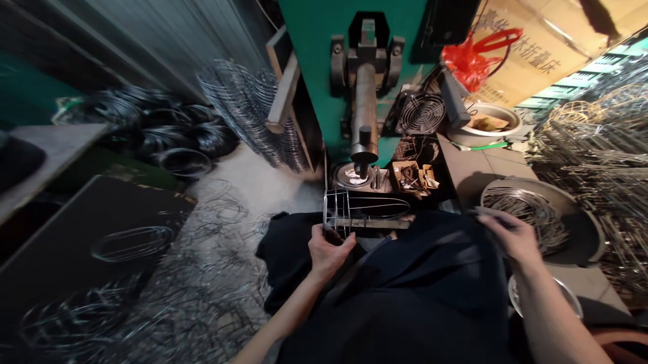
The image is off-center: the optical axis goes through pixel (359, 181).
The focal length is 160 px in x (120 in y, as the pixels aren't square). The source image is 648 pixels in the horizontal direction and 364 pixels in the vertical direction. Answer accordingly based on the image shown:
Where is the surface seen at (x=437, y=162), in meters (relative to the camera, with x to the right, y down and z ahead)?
(0.414, -0.131, 0.838)

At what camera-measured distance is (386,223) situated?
85.0 cm

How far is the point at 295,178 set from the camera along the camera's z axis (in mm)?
1123

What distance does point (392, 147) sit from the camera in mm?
771

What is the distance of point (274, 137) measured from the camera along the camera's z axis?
0.857 meters

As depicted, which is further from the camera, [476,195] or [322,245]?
[476,195]

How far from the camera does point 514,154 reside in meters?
0.816

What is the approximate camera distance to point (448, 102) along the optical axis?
13.24 inches

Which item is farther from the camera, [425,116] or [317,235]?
[425,116]

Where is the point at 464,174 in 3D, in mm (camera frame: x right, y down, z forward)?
(491, -44, 739)

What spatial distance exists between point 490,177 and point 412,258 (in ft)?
2.150

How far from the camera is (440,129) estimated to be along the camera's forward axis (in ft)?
2.777

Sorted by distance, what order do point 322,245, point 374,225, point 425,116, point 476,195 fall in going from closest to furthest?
point 322,245 < point 425,116 < point 476,195 < point 374,225

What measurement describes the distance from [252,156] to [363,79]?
1212mm

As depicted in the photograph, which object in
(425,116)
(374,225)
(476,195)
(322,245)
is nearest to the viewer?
(322,245)

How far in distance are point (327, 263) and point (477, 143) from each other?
925 millimetres

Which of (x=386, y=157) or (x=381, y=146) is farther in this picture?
(x=386, y=157)

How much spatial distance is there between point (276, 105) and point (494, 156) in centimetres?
98.4

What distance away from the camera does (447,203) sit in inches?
29.79

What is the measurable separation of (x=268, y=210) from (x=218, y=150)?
2.218 feet

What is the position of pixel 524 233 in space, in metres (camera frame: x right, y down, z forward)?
(0.303, 0.125, 0.291)

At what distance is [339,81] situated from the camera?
1.275 ft

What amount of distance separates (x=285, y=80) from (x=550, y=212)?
3.580 ft
